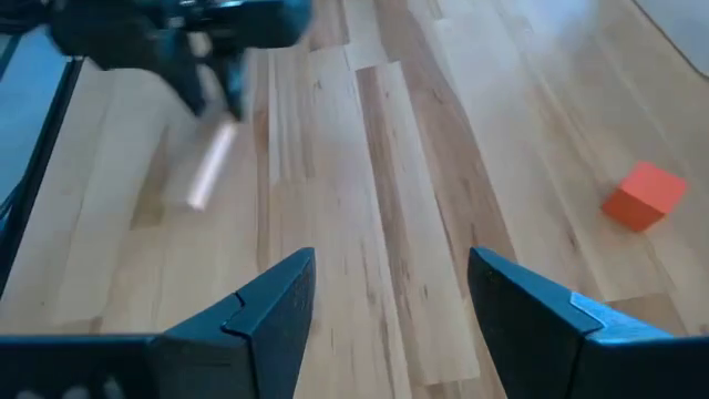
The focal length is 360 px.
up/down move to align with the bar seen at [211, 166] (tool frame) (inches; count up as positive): -1.1
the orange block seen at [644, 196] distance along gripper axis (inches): 4.6
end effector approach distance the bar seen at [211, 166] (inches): 8.5
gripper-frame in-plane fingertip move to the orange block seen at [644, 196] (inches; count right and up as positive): (+6.6, -0.8)
